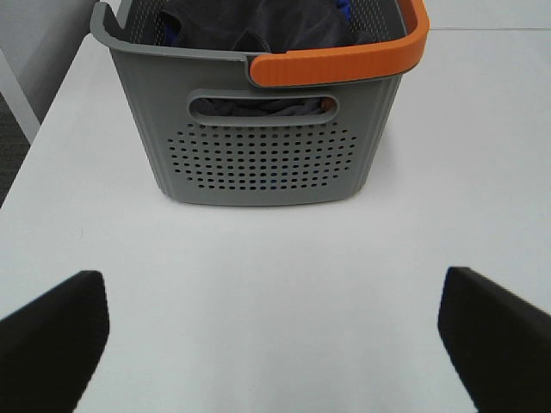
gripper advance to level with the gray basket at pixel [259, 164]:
27.0 centimeters
